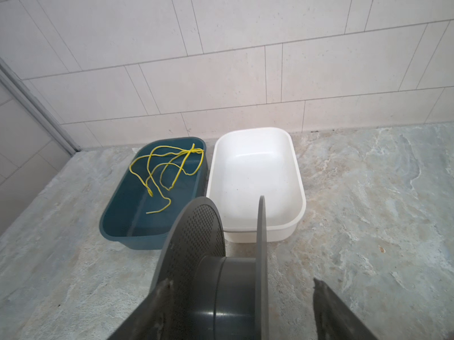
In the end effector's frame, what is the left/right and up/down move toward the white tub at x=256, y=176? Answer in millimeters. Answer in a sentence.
The in-plane displacement from the gripper axis to the white tub at x=256, y=176 amounts to 38 mm to the right and 94 mm down.
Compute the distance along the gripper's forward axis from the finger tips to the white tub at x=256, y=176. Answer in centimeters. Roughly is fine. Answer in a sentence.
The gripper's remaining advance to be level with the white tub at x=256, y=176 is 33 cm.
